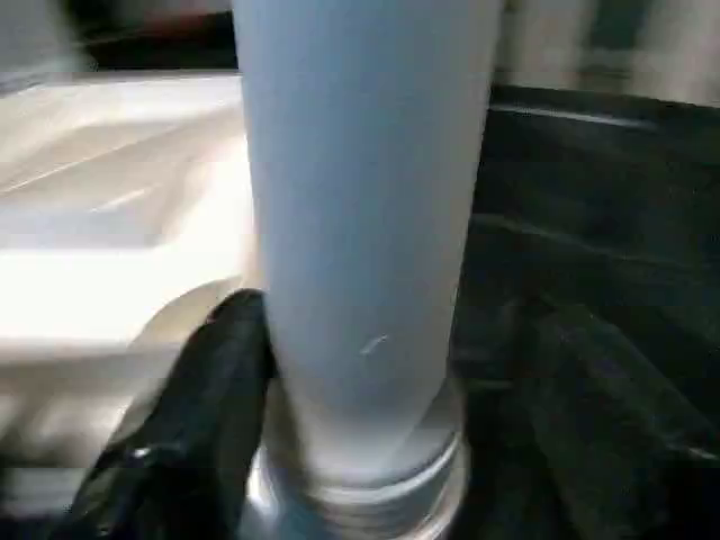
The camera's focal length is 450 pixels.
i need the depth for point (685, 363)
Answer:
21.0 cm
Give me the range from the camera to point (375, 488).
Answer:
9.1 cm
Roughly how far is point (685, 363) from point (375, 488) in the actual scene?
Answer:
19.5 cm
